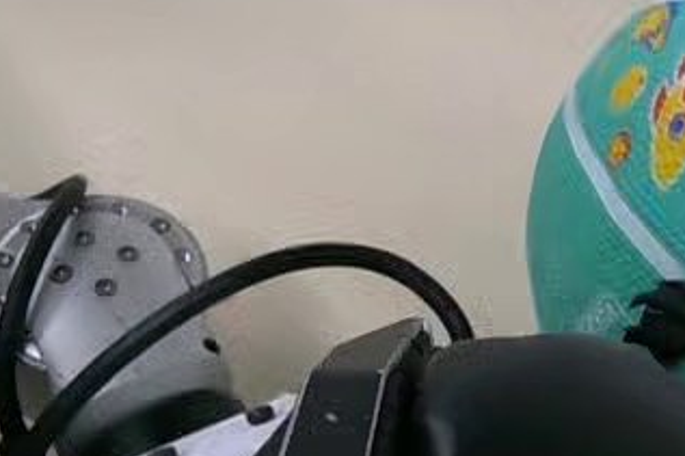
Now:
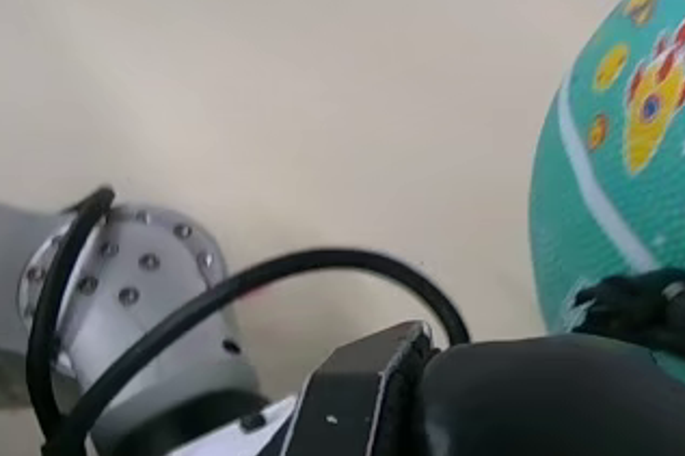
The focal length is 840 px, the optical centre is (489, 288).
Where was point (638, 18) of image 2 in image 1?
[654, 42]
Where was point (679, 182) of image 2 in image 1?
out of view
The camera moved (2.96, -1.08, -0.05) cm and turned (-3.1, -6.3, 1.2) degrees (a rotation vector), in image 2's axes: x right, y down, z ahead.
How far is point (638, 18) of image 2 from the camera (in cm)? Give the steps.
Match in image 1: (654, 42)
Lens distortion: small
Corrected for the turn = (654, 42) rotated by (3.1, 6.3, -1.2) degrees = (750, -21)
Parallax in x = 750 - 638 = 112 px
Pixels from centre = 750 - 489 = 261 px
Depth = (focal length × move right - pixels from centre × move ahead) / parallax = (840 × 2.96 - 261 × (-0.05)) / 112 = (2486.4 - (-13.05)) / 112 = 2499.45 / 112 = 22.3 cm
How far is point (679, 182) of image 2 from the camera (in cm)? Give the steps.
Match in image 1: out of view, so can't triangulate
Depth ≈ 18.8 cm
